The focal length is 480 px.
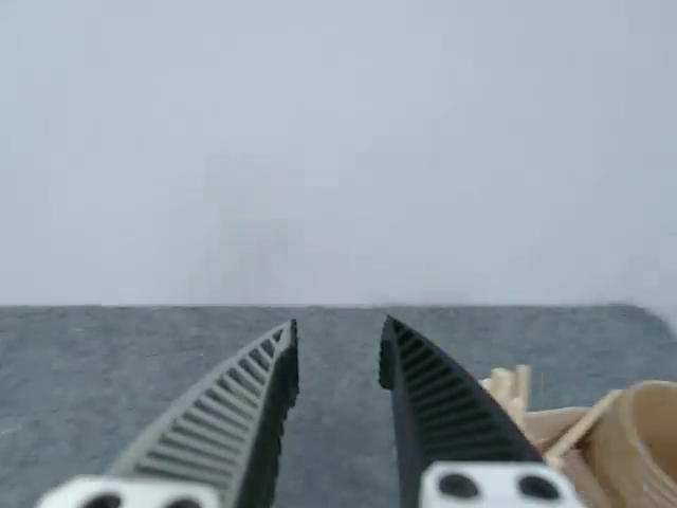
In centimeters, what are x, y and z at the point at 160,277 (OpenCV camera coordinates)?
(-16.1, 2.1, 44.1)

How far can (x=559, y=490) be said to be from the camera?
72 millimetres

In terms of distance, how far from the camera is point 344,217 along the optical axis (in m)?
0.45

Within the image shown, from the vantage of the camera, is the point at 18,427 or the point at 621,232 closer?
the point at 18,427

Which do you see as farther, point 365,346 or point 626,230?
point 626,230

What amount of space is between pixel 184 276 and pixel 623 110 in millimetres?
441

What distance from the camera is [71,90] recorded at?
33.1 cm

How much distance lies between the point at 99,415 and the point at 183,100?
0.784ft

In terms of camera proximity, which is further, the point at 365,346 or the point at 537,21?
the point at 365,346

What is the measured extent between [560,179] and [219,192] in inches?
13.22

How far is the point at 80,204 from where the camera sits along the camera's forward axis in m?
0.38

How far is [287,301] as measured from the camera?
0.50 metres

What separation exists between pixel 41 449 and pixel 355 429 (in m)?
0.23

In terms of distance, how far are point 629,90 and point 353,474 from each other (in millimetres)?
419

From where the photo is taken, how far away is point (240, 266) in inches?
17.95

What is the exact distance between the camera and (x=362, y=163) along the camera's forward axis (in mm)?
419

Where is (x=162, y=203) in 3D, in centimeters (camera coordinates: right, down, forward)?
(-14.3, -4.2, 39.7)

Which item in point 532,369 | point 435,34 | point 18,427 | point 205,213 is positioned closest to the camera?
point 18,427

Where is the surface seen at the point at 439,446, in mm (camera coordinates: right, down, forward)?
(18, 34, 85)

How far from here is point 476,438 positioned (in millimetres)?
86

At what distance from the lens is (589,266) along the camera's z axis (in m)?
0.58

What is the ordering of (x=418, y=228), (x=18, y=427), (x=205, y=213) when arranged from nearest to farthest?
(x=18, y=427) < (x=205, y=213) < (x=418, y=228)

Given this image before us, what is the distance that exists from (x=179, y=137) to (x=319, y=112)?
11.1 cm
